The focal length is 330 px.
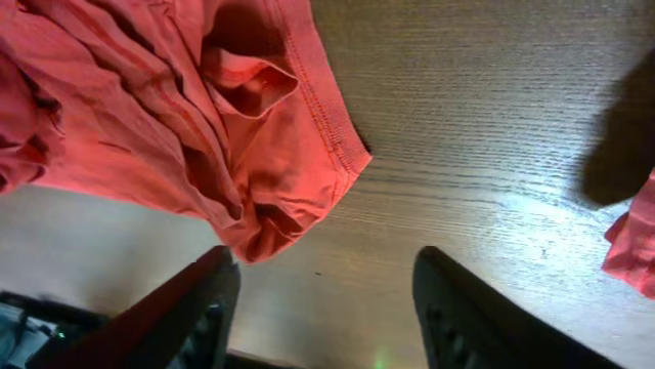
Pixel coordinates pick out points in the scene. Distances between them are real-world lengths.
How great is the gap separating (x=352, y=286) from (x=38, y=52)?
0.923 feet

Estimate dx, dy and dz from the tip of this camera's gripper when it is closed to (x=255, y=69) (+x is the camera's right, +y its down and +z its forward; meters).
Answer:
(-0.037, -0.095, 0.081)

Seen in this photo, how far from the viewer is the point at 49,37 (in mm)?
191

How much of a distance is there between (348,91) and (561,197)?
140mm

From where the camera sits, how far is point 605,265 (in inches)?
6.81

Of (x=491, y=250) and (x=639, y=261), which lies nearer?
(x=639, y=261)

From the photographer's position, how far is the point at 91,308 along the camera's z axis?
51.9 centimetres

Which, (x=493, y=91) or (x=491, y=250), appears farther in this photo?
(x=491, y=250)

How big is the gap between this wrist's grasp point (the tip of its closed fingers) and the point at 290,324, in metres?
0.30

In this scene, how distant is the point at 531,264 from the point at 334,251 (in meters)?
0.14

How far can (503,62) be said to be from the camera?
16.4cm

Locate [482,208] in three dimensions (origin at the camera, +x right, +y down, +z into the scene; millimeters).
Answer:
(102, 16, 214)

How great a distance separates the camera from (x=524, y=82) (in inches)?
6.53

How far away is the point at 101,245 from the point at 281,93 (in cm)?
34.9

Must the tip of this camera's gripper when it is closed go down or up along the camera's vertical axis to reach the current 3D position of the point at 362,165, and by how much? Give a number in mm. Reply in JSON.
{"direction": "up", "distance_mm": 47}

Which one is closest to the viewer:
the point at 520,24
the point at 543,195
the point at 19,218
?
the point at 520,24

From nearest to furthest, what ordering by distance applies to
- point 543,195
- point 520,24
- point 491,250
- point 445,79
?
1. point 520,24
2. point 445,79
3. point 543,195
4. point 491,250

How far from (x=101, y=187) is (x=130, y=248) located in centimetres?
9.8

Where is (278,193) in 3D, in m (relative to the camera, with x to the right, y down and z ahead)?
(-0.033, 0.007, 0.241)

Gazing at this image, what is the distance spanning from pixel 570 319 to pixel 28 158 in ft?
1.46

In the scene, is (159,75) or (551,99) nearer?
(551,99)

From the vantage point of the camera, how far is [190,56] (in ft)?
0.59

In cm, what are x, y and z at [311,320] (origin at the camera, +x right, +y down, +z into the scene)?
(-1.4, 14.5, 35.0)

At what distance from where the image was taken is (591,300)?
0.23 meters

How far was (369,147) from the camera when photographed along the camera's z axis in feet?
0.70

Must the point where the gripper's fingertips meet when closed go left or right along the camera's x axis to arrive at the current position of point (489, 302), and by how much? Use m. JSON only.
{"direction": "right", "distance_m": 0.033}

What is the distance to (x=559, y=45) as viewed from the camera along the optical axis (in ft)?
0.50
